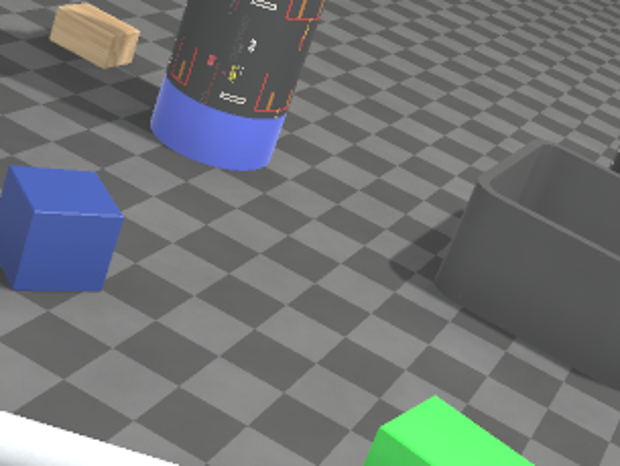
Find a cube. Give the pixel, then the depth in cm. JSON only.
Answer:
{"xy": [55, 228], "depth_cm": 59.8}

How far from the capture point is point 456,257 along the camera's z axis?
747mm

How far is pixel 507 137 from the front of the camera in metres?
1.083

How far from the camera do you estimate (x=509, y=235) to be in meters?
0.724

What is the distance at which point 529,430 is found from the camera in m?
0.647

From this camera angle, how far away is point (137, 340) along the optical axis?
1.980 feet

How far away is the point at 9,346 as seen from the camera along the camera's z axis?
0.566 meters

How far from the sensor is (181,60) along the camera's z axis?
2.624ft

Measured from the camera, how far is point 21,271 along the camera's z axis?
1.978ft
